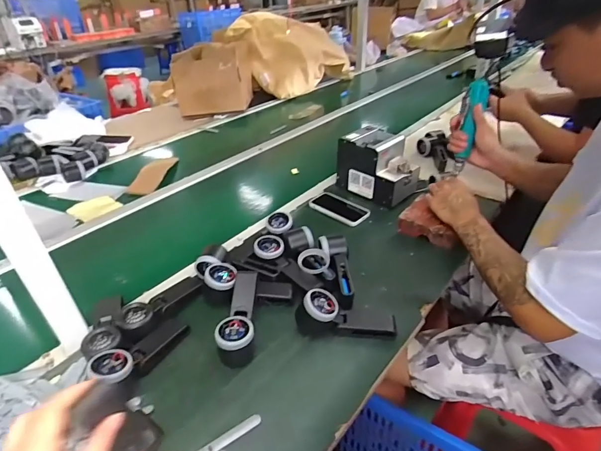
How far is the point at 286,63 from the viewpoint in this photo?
1861 millimetres

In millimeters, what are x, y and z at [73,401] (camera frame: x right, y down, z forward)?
(-195, 151, 330)

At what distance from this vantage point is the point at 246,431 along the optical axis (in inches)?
20.14

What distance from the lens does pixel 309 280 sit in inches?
28.63

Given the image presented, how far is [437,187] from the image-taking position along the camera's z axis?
0.855 m

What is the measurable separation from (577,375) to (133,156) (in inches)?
53.79

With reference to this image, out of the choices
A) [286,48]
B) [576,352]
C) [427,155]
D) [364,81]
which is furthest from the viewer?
[364,81]

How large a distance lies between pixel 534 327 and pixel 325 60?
164.5 cm

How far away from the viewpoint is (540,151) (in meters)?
1.185

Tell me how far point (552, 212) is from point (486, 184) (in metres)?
0.223

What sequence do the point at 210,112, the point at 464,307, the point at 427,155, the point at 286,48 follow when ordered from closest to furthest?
the point at 464,307
the point at 427,155
the point at 210,112
the point at 286,48

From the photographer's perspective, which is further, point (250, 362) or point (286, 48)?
point (286, 48)

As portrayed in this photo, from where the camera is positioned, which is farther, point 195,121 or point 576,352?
point 195,121

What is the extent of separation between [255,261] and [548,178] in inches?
24.53

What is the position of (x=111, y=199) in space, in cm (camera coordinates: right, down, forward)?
(-52.6, -7.1, 106.5)

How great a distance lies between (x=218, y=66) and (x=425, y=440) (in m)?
1.453

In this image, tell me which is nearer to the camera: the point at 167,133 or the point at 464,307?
the point at 464,307

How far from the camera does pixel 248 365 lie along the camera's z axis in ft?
1.980

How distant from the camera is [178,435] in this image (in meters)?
0.508

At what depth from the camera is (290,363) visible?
23.94 inches

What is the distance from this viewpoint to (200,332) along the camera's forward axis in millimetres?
653

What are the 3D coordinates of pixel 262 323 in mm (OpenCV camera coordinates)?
(-66, 171, 668)

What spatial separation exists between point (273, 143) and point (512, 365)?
1028mm
